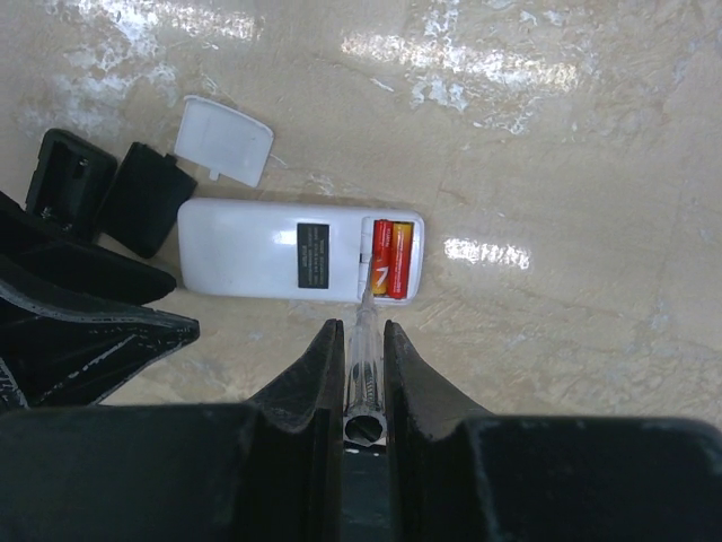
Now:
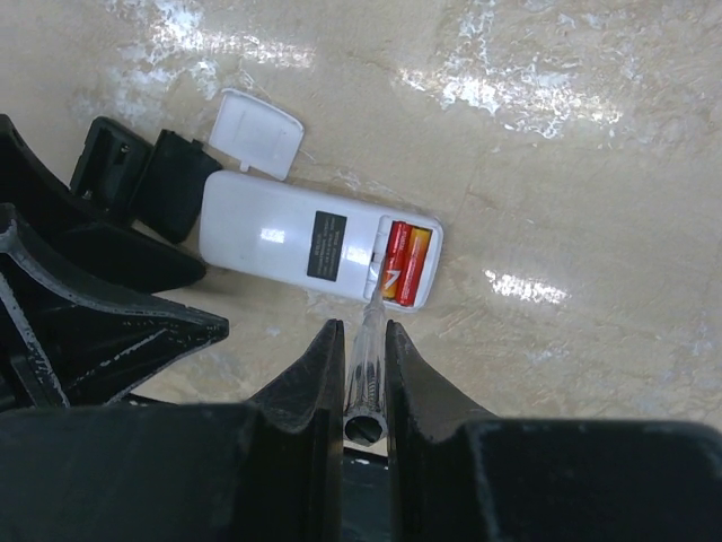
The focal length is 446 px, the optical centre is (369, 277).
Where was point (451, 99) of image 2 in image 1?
[420, 99]
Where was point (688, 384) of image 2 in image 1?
[648, 354]
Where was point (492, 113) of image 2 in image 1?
[460, 111]
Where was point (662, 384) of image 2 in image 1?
[625, 356]
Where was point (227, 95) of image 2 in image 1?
[189, 102]
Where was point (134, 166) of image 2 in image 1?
[96, 180]
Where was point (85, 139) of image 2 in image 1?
[38, 153]
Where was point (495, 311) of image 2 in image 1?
[471, 301]
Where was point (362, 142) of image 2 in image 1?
[333, 145]
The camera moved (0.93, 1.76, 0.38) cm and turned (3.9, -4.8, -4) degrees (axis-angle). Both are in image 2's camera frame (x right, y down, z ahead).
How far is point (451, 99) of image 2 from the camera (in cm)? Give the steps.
Same point in image 1: (420, 99)
Lens distortion: small
With the camera's turn undone = (420, 99) rotated by (-3.9, 4.8, 4) degrees = (468, 136)
Parallax in y = 136 - 99 = 37 px
Pixels from centre = 136 - 277 = -141 px
Depth = (focal length × move down - pixels from centre × move ahead) / parallax = (446 × 1.76 - (-141) × 0.38) / 37 = (784.96 - (-53.58)) / 37 = 838.54 / 37 = 22.7 cm
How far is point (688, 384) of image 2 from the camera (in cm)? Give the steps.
Same point in image 1: (648, 354)
Lens distortion: small
With the camera's turn undone = (648, 354) rotated by (-3.9, 4.8, 4) degrees = (700, 414)
Parallax in y = 414 - 384 = 30 px
Pixels from centre = 414 - 277 = 137 px
Depth = (focal length × move down - pixels from centre × move ahead) / parallax = (446 × 1.76 - 137 × 0.38) / 30 = (784.96 - 52.06) / 30 = 732.9 / 30 = 24.4 cm
